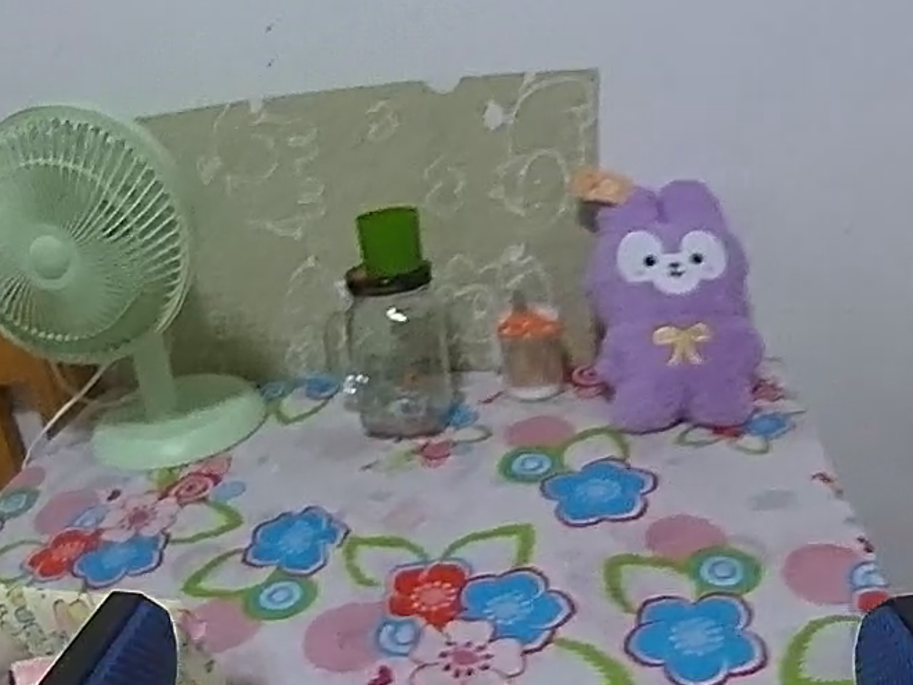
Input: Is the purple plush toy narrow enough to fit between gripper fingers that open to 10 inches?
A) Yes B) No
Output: A
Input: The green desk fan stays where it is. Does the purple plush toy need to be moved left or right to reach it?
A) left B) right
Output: A
